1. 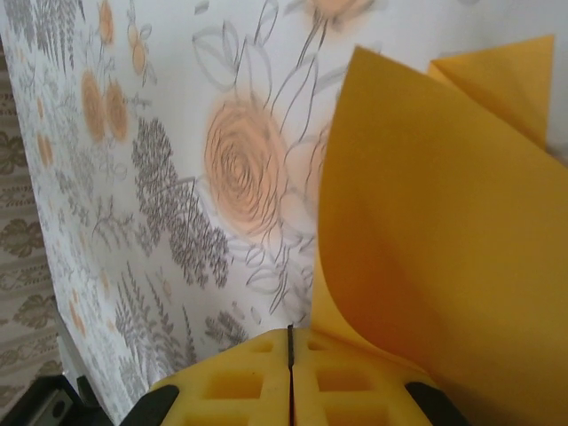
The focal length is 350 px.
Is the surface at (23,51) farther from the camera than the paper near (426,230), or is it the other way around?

The surface at (23,51).

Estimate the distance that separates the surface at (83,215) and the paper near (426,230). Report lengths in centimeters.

28.1 cm.

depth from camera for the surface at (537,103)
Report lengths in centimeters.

4.7 cm.

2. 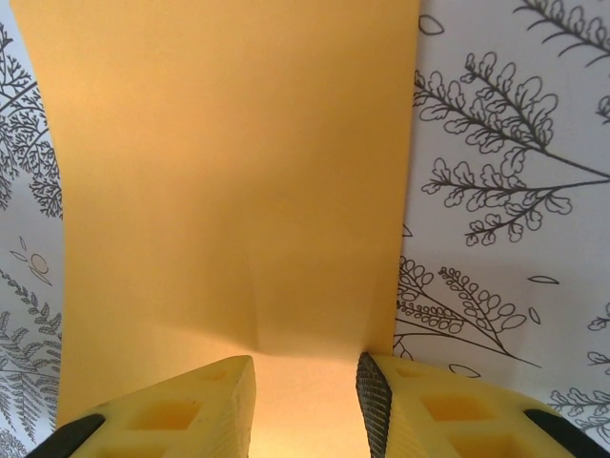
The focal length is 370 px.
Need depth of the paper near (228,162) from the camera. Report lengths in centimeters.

8.4 cm.

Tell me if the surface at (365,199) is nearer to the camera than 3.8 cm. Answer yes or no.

No.

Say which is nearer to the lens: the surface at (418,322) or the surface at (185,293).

The surface at (418,322).

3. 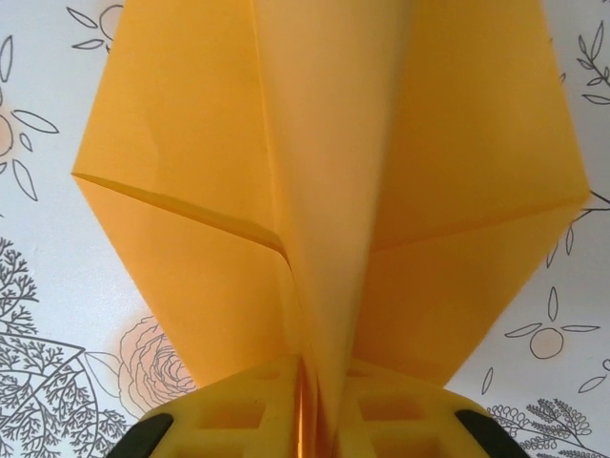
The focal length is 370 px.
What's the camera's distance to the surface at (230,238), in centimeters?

8.8 cm.

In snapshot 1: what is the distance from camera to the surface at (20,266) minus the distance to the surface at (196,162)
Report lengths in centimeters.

45.7 cm.

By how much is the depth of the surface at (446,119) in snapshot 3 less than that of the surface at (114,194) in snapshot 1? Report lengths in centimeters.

11.6 cm.

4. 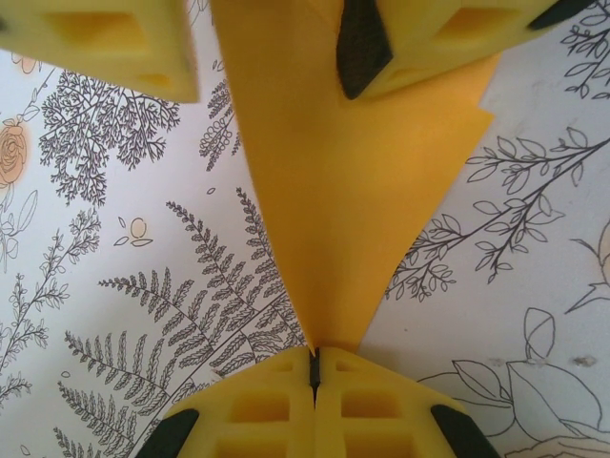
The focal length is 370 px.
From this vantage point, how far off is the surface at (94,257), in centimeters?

13.7 cm.

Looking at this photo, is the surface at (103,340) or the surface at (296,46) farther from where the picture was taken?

The surface at (103,340).

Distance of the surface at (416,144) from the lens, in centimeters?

8.7 cm.

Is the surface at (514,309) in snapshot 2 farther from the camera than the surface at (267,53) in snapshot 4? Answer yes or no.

No.

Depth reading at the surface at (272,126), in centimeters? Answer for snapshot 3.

8.2 cm.

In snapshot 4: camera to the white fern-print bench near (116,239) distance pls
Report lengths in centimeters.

13.3 cm.

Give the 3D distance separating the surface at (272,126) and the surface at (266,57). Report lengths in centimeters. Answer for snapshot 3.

1.4 cm.

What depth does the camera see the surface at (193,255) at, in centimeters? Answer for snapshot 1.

13.7 cm.

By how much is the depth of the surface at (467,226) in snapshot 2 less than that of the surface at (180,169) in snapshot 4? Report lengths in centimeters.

4.9 cm.

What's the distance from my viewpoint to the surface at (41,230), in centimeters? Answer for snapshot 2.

11.8 cm.

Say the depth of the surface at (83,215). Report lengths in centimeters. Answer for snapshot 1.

27.2 cm.

